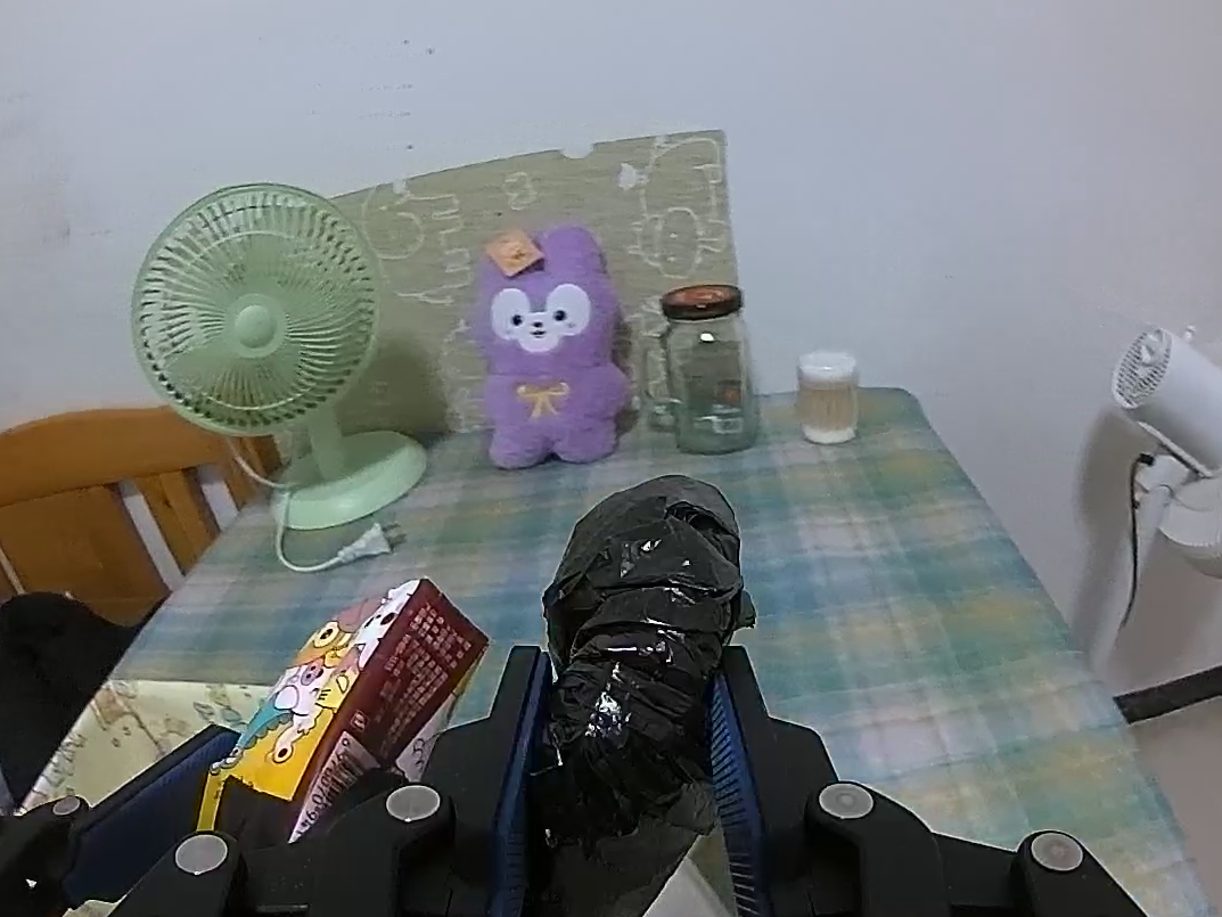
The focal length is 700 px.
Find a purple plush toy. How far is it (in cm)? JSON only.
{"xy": [546, 322], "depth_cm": 62.0}
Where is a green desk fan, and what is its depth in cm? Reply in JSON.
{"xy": [254, 296], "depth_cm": 48.1}
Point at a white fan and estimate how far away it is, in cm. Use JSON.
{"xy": [1184, 390], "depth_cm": 50.3}
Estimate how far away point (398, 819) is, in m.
0.074
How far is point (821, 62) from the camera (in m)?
0.559
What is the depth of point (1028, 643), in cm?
37.0
